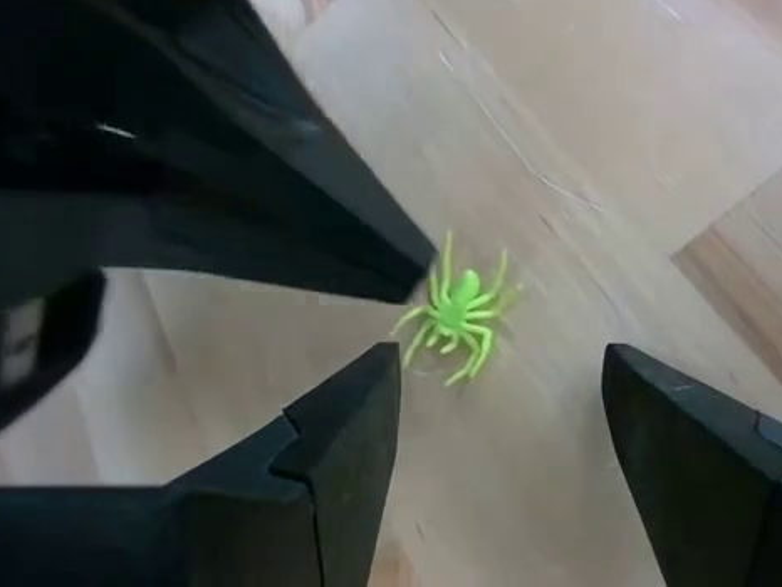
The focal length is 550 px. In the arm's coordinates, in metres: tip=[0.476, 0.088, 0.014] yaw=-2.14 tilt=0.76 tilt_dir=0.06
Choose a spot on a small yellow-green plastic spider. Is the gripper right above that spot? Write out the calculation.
Small yellow-green plastic spider: pixel (460, 307)
Going straight down, the gripper lands at: (537, 378)
Offset right in the picture ≈ -0.018 m
Offset up in the picture ≈ 0.017 m
Picture right, in the arm's axes = (cos(yaw), sin(yaw)) = (cos(-2.14), sin(-2.14)) = (-0.539, -0.842)
Picture up, in the arm's axes = (-sin(yaw), cos(yaw)) = (0.842, -0.539)
Move = offset right · picture right + offset up · picture up = -0.018 · (-0.539, -0.842) + 0.017 · (0.842, -0.539) = (0.024, 0.006) m
New position = tip + move = (0.476, 0.088) + (0.024, 0.006) = (0.500, 0.094) m
Length of the move = √(0.024² + 0.006²) = 0.025 m
Lined up (within 0.02 m)? 0.025 ≥ 0.02, so no
